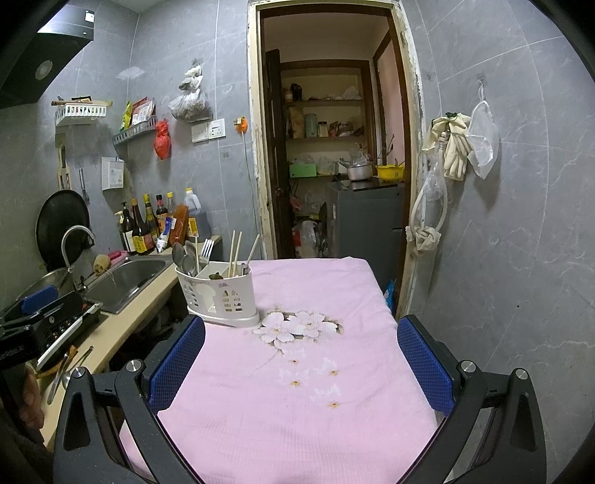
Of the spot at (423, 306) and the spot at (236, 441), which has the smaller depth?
spot at (236, 441)
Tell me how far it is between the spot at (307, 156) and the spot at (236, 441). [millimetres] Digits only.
2268
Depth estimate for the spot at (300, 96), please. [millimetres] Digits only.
1856
